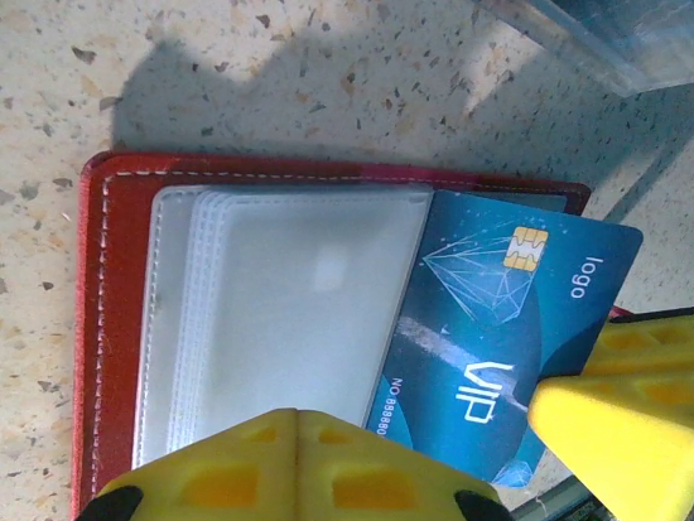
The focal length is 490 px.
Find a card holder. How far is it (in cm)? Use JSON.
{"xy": [292, 275], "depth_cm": 9.8}
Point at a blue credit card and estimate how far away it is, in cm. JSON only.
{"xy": [515, 283], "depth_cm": 11.9}
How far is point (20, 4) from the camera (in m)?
0.065
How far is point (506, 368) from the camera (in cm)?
12.7
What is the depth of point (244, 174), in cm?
9.0
